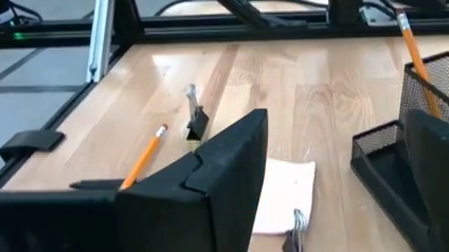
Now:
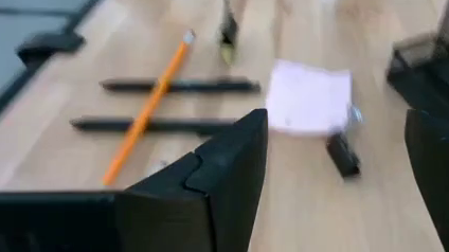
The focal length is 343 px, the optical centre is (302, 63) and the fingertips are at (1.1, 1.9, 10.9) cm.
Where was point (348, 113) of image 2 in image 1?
[308, 209]
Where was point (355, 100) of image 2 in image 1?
[317, 192]
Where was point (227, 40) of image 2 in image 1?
[193, 135]
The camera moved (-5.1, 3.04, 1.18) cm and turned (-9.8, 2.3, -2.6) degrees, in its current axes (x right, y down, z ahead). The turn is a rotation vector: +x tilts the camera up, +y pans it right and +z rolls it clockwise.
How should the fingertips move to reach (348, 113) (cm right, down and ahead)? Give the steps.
Same point in image 1: (308, 209)
Lens distortion: small
With the camera's turn undone = (308, 209) rotated by (9.8, -2.3, 2.6) degrees = (289, 144)
Shift in x = 289 - 348 = -59 px
Pixels from centre = 289 - 302 = -13 px
Depth = (focal length * move right - pixels from centre * move ahead) / shift = (343 * (-5.1) - (-13) * 1.18) / (-59) = (-1749.3 - (-15.34)) / (-59) = -1733.96 / (-59) = 29.4 cm
Right of the camera = (x - centre x) * depth / focal length = (348 - 302) * 29.4 / 343 = 3.9 cm
Down from the camera = (y - centre y) * depth / focal length = (113 - 63) * 29.4 / 343 = 4.3 cm
Offset = (right, down, depth) - fingertips = (3.9, 4.3, 29.4) - (1.1, 1.9, 10.9) = (2.8, 2.4, 18.5) cm
Between the fingers? no
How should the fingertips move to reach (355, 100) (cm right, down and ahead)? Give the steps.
Same point in image 1: (317, 192)
Lens distortion: small
With the camera's turn undone = (317, 192) rotated by (9.8, -2.3, 2.6) degrees = (299, 129)
Shift in x = 299 - 355 = -56 px
Pixels from centre = 299 - 302 = -3 px
Depth = (focal length * move right - pixels from centre * move ahead) / shift = (343 * (-5.1) - (-3) * 1.18) / (-56) = (-1749.3 - (-3.54)) / (-56) = -1745.76 / (-56) = 31.2 cm
Right of the camera = (x - centre x) * depth / focal length = (355 - 302) * 31.2 / 343 = 4.8 cm
Down from the camera = (y - centre y) * depth / focal length = (100 - 63) * 31.2 / 343 = 3.4 cm
Offset = (right, down, depth) - fingertips = (4.8, 3.4, 31.2) - (1.1, 1.9, 10.9) = (3.7, 1.5, 20.3) cm
Between the fingers? no
